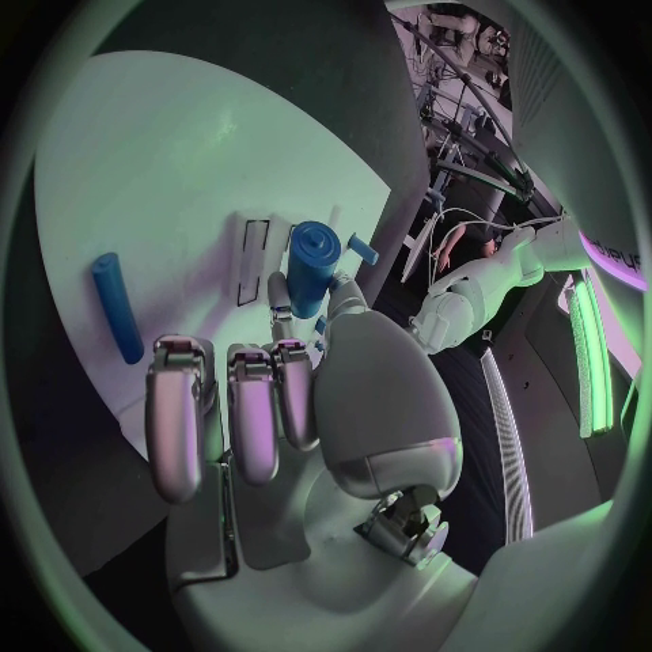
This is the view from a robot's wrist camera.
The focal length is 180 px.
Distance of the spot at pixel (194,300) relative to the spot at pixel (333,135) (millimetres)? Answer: 157 millimetres
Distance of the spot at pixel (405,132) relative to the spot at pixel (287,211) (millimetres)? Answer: 254 millimetres
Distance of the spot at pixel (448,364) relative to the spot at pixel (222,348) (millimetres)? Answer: 2218 millimetres
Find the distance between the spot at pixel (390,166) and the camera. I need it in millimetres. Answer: 241 millimetres
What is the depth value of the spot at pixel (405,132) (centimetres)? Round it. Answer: 22 centimetres
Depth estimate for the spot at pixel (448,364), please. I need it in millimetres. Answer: 1733 millimetres
